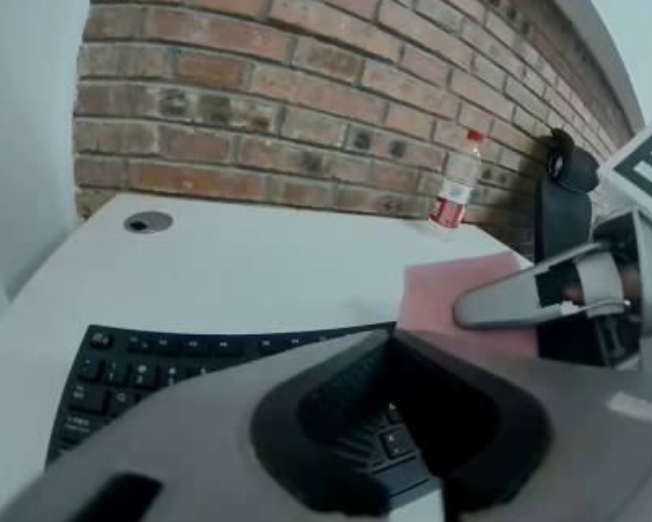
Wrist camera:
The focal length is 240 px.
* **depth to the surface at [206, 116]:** 13.5in
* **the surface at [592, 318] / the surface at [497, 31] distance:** 25.1in
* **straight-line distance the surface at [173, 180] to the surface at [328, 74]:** 12.4in
